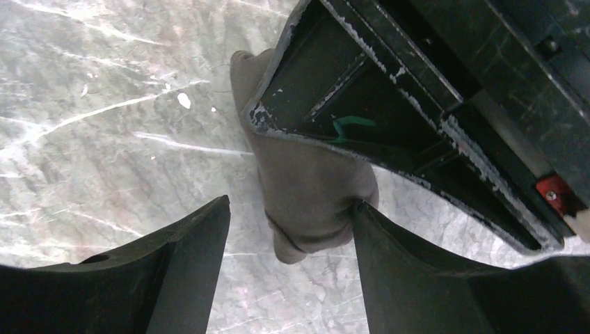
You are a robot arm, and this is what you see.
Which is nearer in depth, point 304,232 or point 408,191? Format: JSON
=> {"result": "point 304,232"}
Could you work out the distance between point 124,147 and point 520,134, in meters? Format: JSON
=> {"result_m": 0.174}
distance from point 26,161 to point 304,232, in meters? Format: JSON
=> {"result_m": 0.149}
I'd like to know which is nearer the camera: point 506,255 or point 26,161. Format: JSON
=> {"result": "point 26,161"}
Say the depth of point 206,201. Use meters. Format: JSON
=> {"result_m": 0.187}
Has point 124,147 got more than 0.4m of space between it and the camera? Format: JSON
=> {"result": false}
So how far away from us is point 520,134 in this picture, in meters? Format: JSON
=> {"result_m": 0.074}
